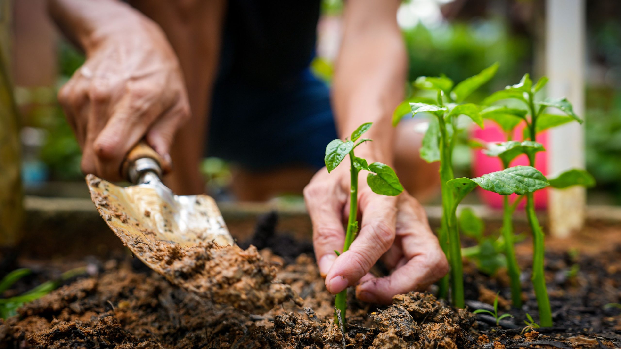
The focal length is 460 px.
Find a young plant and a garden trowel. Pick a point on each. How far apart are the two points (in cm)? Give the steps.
Young plant: at (530, 150), depth ≈ 28.4 cm
Garden trowel: at (154, 208), depth ≈ 33.3 cm
Gap across the image ≈ 25.0 cm
Depth gap = 33.3 − 28.4 = 4.9 cm
Straight-line distance = √(gap across the image² + depth gap²) = √(25.0² + 4.9²) = 25.5 cm
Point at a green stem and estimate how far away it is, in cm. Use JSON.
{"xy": [537, 238], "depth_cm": 29.3}
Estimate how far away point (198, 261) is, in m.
0.248
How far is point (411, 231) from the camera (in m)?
0.302
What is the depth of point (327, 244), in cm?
29.9
